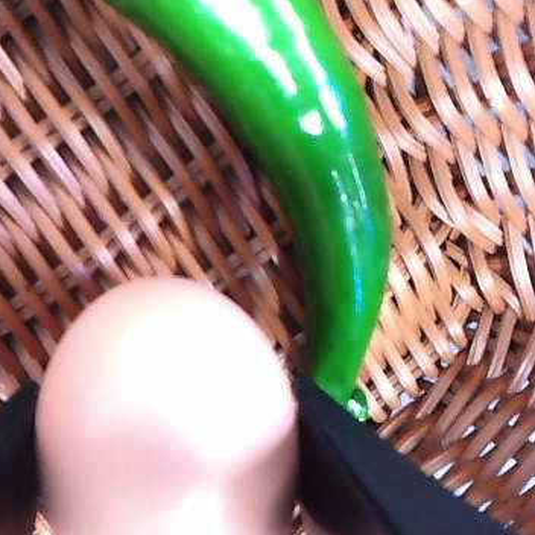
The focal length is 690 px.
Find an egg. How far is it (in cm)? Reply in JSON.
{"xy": [166, 409], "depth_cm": 9.2}
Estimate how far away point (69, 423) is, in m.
0.095
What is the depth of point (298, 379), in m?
0.125
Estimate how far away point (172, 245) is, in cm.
13.9
